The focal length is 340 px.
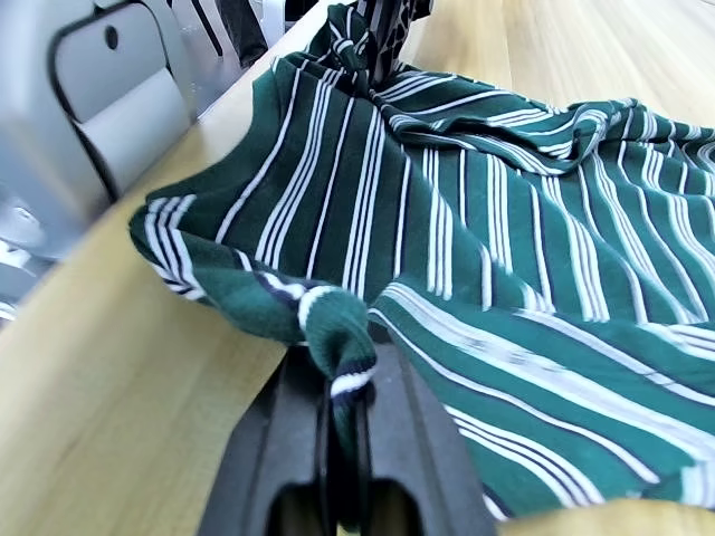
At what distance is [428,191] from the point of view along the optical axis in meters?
0.16

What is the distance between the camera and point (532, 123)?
20.8cm

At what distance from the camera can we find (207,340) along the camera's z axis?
0.12 metres

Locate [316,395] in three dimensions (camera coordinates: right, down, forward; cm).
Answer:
(-0.8, 2.1, 6.6)

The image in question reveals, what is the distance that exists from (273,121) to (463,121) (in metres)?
0.11

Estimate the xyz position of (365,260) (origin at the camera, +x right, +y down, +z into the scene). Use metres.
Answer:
(0.003, -0.012, 0.139)

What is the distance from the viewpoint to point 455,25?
1.087 ft

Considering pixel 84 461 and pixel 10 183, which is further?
pixel 10 183

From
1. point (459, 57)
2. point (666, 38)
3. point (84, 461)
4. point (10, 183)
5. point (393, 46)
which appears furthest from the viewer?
point (666, 38)

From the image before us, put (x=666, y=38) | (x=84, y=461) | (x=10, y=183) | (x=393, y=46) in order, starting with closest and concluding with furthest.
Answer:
(x=84, y=461) → (x=10, y=183) → (x=393, y=46) → (x=666, y=38)

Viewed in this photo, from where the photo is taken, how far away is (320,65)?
20.6 cm

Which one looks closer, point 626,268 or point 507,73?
point 626,268

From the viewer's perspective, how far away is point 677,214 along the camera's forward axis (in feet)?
0.58

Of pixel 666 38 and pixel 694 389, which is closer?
pixel 694 389

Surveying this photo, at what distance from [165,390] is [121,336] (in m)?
0.03

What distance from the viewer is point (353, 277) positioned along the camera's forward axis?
13.4cm

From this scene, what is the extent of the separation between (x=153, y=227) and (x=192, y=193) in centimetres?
2.4

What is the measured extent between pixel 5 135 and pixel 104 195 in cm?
3.7

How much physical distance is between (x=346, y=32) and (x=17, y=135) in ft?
0.59

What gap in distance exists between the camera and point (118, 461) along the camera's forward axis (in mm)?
95

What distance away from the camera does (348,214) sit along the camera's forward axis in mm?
152

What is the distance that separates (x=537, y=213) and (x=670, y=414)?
0.10 meters

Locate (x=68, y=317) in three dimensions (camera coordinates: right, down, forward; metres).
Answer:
(-0.099, 0.009, 0.116)
